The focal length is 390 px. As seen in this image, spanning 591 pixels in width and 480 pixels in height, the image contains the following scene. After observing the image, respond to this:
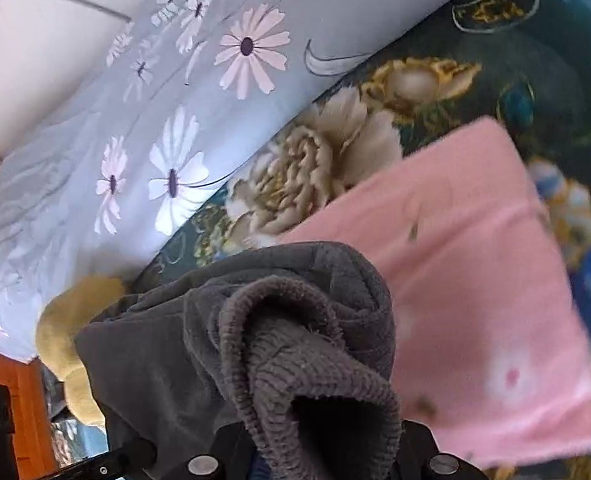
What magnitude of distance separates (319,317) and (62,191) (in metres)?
1.068

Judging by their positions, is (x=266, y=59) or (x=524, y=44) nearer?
(x=524, y=44)

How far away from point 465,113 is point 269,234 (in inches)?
9.99

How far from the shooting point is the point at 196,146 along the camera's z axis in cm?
52.0

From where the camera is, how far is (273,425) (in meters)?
0.074

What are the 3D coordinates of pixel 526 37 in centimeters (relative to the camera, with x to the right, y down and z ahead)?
(20.0, -18.7, 26.6)

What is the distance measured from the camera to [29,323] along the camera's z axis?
97.3 centimetres

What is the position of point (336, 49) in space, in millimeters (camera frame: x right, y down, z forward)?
(43, -210, 389)

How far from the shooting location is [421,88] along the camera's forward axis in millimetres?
336

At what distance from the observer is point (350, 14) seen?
1.220 ft

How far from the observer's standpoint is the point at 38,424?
114.3cm

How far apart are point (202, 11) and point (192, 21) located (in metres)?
0.028

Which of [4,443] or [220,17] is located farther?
[220,17]

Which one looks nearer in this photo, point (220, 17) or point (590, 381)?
point (590, 381)

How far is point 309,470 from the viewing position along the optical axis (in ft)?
0.244

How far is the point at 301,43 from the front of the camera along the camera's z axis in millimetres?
409

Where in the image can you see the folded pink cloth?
[487,299]

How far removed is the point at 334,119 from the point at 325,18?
0.402 feet
